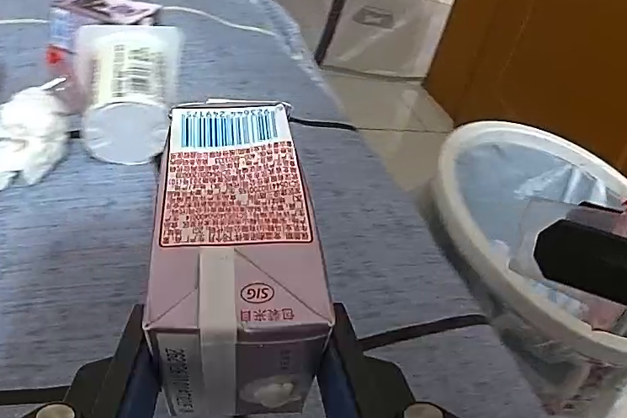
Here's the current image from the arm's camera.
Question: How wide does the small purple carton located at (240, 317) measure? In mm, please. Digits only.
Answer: 35

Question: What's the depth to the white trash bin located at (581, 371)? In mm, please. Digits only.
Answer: 239

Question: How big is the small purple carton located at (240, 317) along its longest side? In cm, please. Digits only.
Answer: 7.9

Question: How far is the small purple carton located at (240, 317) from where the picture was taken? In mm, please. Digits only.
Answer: 95

